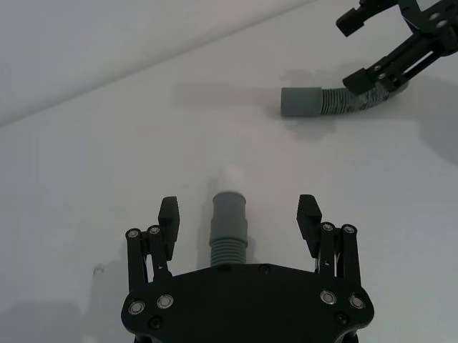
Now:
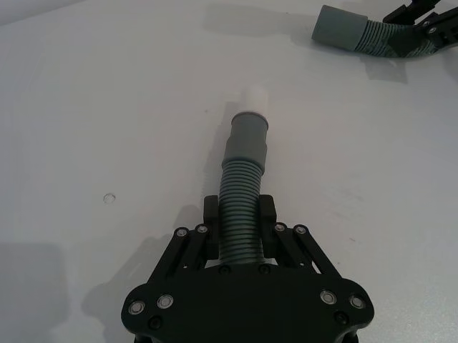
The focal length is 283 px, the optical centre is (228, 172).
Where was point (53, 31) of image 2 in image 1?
[60, 122]
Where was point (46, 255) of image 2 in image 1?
[40, 330]
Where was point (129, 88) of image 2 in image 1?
[119, 169]
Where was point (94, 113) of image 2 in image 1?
[89, 194]
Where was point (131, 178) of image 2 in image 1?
[117, 252]
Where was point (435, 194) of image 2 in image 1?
[393, 253]
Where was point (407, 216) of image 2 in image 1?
[366, 277]
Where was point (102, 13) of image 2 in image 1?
[101, 102]
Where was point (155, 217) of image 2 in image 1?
hidden
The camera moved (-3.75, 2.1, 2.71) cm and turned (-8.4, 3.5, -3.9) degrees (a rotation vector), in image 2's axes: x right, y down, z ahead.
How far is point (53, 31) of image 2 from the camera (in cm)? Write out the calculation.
In image 1: (60, 122)
Lens distortion: small
Corrected for the turn = (60, 122) rotated by (8.4, -3.5, 3.9) degrees = (34, 62)
Parallax in y = 62 - 31 = 31 px
Pixels from centre = 62 - 172 = -110 px
Depth = (focal length × move down - pixels from centre × move ahead) / parallax = (283 × 2.1 - (-110) × 2.71) / 31 = (594.3 - (-298.1)) / 31 = 892.4 / 31 = 28.8 cm
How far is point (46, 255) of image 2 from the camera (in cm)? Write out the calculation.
In image 1: (40, 330)
Lens distortion: small
Corrected for the turn = (40, 330) rotated by (8.4, -3.5, 3.9) degrees = (19, 272)
Parallax in x = 19 - 46 = -27 px
Pixels from centre = 19 - 228 = -209 px
Depth = (focal length × move right - pixels from centre × move ahead) / parallax = (283 × (-3.75) - (-209) × 2.71) / (-27) = (-1061.25 - (-566.39)) / (-27) = -494.86 / (-27) = 18.3 cm
